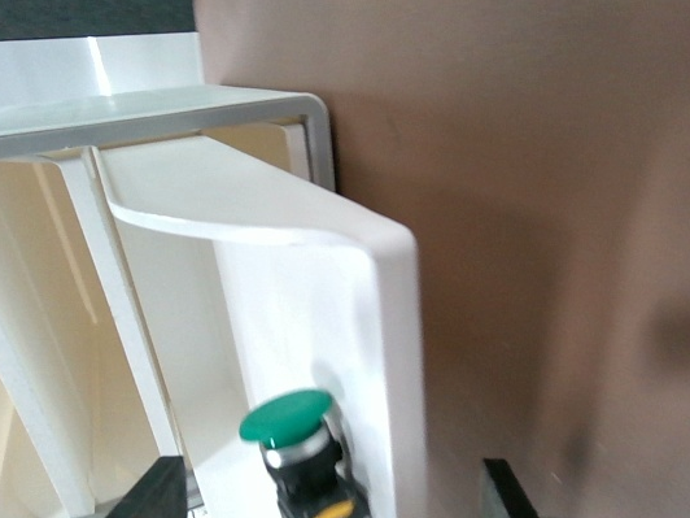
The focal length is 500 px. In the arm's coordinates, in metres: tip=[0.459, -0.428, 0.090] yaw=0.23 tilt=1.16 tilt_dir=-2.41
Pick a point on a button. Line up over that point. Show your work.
Button: at (309, 479)
Where the gripper would land: (377, 467)
Offset right in the picture: about -0.026 m
Offset up in the picture: about -0.026 m
Picture right, in the arm's axes = (cos(yaw), sin(yaw)) = (cos(0.23), sin(0.23)) = (0.974, 0.228)
Picture up, in the arm's axes = (-sin(yaw), cos(yaw)) = (-0.228, 0.974)
Move = offset right * picture right + offset up * picture up = -0.026 * (0.974, 0.228) + (-0.026) * (-0.228, 0.974) = (-0.019, -0.031) m
New position = tip + move = (0.459, -0.428) + (-0.019, -0.031) = (0.440, -0.459) m
Distance to move = sqrt((-0.019)^2 + (-0.031)^2) = 0.036 m
Lined up already (within 0.02 m)? 0.036 >= 0.02, so no
